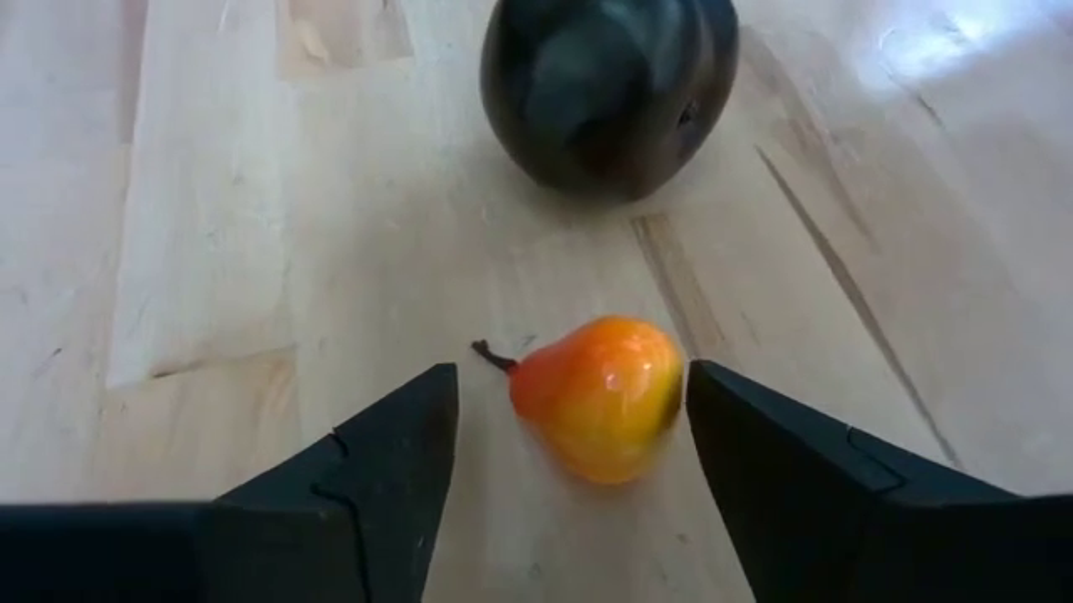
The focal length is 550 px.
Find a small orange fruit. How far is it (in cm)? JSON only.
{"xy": [597, 384], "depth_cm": 9.7}
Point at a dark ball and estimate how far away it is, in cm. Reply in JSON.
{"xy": [606, 69], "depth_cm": 10.5}
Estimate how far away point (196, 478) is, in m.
0.115
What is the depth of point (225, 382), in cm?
12.5
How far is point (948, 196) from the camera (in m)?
0.147
